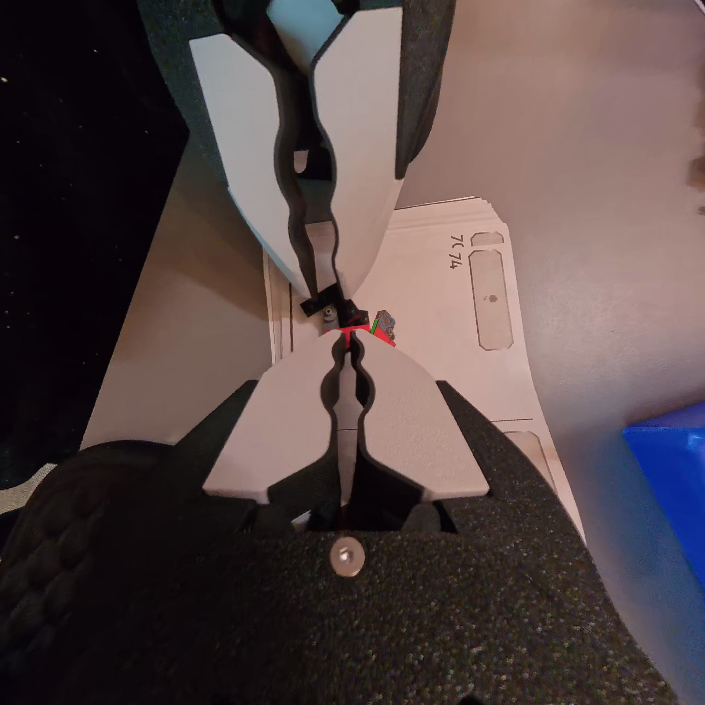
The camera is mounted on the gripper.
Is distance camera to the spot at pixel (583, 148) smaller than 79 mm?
no

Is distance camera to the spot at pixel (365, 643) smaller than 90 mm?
yes

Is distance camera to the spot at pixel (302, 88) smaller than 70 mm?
no

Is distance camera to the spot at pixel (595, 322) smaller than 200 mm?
yes

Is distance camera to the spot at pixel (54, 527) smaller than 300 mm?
yes

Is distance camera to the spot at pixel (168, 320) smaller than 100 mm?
no

